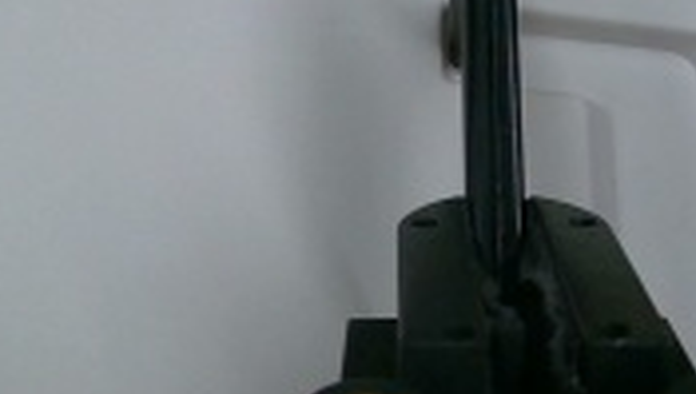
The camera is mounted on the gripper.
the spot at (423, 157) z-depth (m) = 0.191
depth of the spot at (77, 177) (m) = 0.181
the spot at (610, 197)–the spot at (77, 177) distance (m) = 0.120
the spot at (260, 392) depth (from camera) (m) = 0.175
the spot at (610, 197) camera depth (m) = 0.204
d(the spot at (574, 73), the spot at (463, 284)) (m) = 0.133
